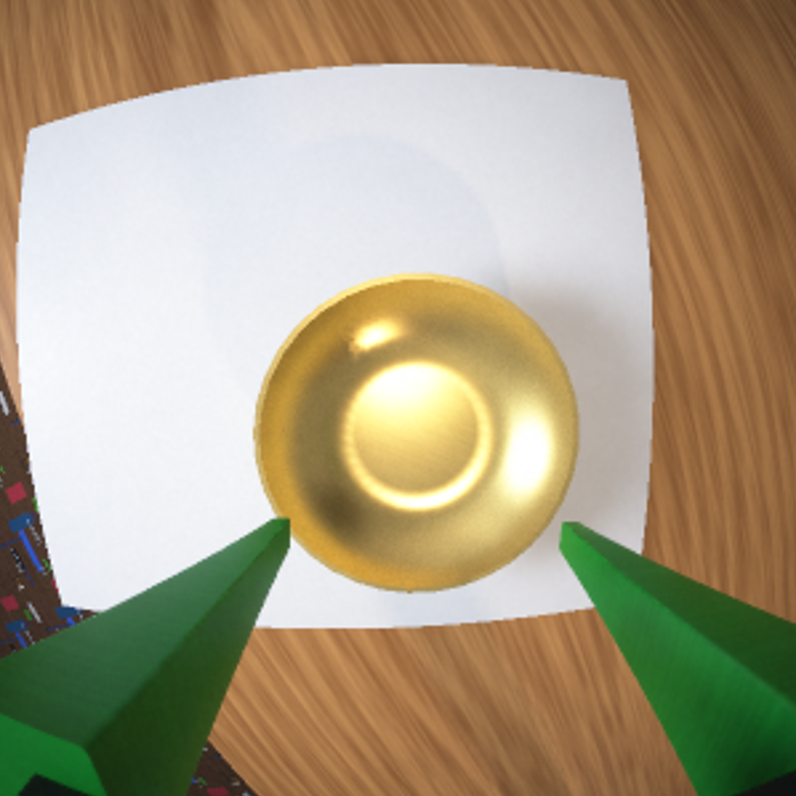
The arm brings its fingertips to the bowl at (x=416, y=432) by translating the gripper 0.0 in to the left, 0.7 in up and 3.7 in forward.
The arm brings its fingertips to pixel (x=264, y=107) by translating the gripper 3.3 in to the left, 7.7 in up and 3.7 in forward.
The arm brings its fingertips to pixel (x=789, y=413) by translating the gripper 10.0 in to the right, 0.9 in up and 4.2 in forward.
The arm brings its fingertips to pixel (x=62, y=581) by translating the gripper 9.3 in to the left, 3.5 in down and 3.7 in forward.
